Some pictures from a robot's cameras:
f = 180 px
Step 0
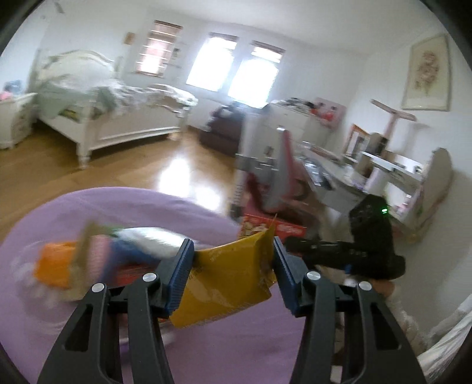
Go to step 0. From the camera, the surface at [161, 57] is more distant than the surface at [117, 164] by 1.61 meters.
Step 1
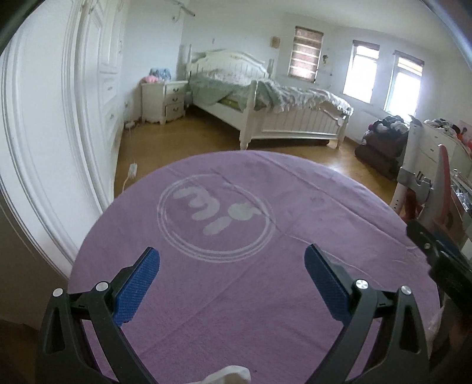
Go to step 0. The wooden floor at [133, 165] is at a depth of 1.62 meters.
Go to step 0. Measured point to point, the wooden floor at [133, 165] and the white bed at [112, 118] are 0.53 meters apart.
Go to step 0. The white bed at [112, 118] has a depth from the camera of 1.28 meters.
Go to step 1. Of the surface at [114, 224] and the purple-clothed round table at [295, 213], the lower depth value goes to the surface at [114, 224].
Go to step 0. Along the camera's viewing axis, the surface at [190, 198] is 1.57 meters out.
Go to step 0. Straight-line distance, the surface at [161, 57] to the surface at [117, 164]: 3.44 meters.
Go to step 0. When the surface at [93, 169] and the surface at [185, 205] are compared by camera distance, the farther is the surface at [93, 169].
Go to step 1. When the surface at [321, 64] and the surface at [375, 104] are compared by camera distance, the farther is the surface at [321, 64].
